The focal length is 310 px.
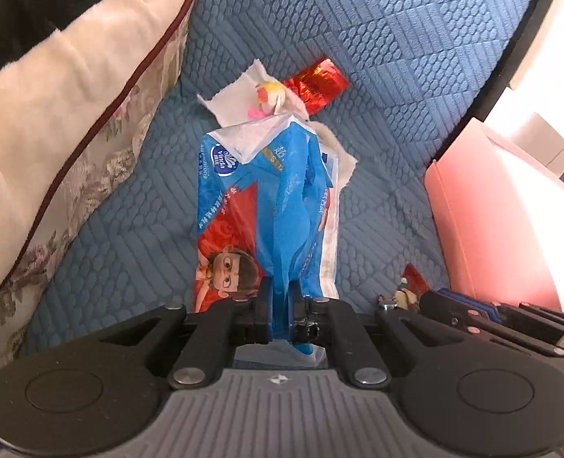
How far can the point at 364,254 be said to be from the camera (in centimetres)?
30.1

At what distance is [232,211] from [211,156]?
3.1 centimetres

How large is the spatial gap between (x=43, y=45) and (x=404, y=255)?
1.196 feet

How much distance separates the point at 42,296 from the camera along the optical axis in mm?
181

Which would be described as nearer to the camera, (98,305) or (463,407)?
(463,407)

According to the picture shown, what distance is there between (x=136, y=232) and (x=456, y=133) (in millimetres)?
394

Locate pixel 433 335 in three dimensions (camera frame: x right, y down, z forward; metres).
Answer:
(0.043, 0.031, 0.077)

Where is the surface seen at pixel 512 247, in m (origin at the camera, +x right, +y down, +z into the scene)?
(0.222, 0.020, 0.239)

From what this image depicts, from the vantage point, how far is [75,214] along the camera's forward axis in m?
0.202

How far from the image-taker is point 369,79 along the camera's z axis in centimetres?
33.8

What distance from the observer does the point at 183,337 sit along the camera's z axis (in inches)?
3.44

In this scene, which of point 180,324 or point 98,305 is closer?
point 180,324

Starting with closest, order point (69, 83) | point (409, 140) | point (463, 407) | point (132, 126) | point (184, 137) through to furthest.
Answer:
point (463, 407) → point (69, 83) → point (132, 126) → point (184, 137) → point (409, 140)

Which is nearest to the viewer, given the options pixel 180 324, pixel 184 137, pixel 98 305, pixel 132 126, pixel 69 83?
pixel 180 324

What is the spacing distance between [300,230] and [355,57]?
0.284m

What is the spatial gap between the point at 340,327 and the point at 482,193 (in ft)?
0.984

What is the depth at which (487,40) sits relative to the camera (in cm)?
25.4

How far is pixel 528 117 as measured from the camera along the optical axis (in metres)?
0.361

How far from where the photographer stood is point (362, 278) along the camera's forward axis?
286 millimetres

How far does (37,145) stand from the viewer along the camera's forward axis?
123 mm

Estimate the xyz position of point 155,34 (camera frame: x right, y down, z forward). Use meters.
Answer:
(-0.111, -0.170, 0.217)

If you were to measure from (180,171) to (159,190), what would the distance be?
0.032 m
